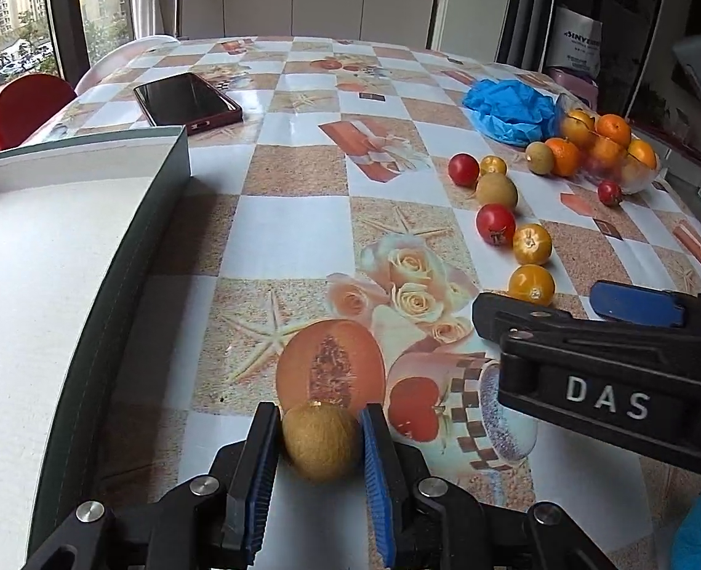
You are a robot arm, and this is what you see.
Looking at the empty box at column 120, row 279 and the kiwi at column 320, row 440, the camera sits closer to the kiwi.
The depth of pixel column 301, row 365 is 140 mm.
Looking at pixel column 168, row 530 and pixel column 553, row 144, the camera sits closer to pixel column 168, row 530.
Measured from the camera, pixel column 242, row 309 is 154 mm away.
